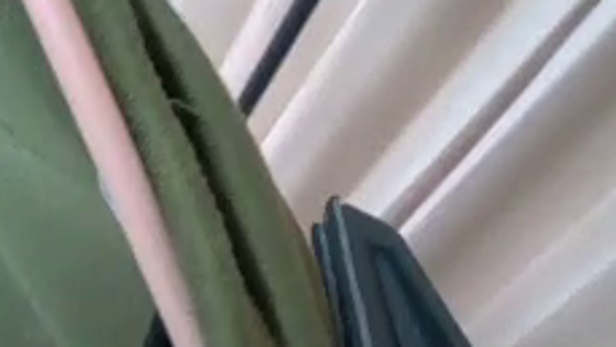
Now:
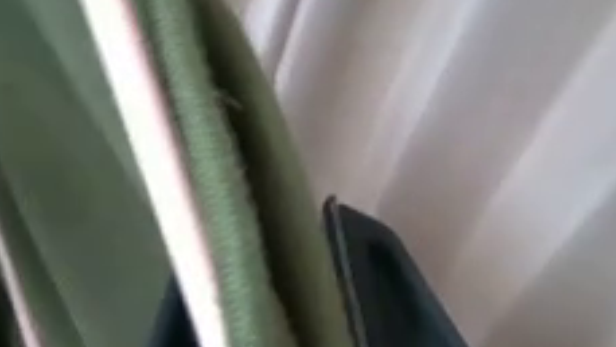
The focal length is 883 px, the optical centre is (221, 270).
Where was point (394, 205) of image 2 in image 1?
out of view
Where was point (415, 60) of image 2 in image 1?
[543, 271]
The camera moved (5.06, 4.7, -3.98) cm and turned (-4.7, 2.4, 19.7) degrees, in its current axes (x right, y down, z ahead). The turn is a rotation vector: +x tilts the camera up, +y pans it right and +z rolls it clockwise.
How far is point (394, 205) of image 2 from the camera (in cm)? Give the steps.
Match in image 1: out of view, so can't triangulate
Depth by eye: about 105.1 cm
